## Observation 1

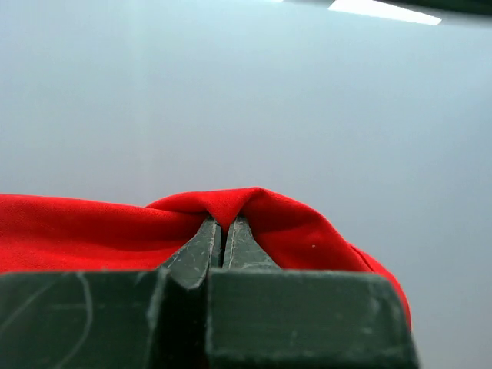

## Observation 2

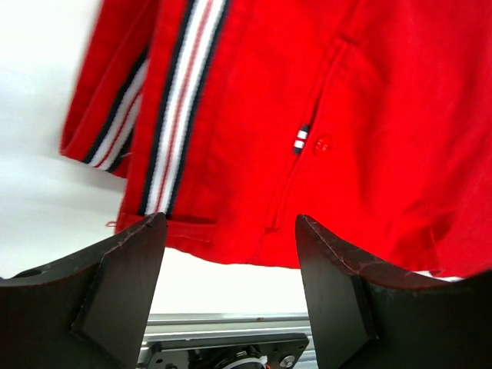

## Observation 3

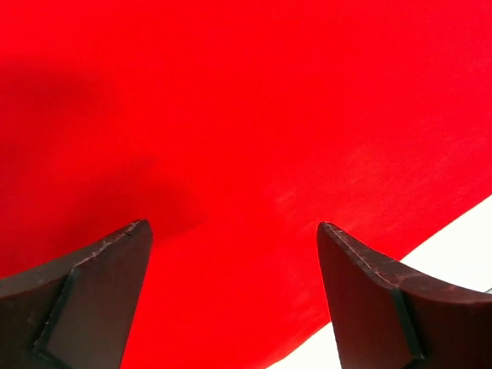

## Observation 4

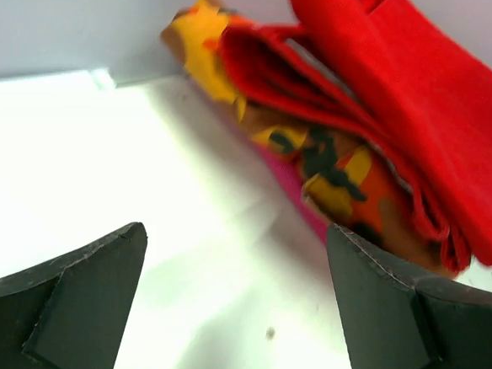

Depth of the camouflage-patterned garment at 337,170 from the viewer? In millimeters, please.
204 mm.
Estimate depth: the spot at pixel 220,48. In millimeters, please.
222 mm.
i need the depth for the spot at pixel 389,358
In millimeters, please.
82 mm.
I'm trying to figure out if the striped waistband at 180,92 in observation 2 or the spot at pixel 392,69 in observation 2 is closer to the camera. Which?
The striped waistband at 180,92 in observation 2.
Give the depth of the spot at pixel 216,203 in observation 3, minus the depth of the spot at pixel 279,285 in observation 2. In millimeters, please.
-119 mm.
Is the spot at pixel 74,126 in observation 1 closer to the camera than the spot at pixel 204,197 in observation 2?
No.
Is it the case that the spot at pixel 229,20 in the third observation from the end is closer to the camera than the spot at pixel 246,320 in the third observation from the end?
Yes.
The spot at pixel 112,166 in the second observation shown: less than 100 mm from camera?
No.
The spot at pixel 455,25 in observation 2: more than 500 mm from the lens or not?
No.
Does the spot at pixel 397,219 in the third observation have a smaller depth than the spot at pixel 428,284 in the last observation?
No.
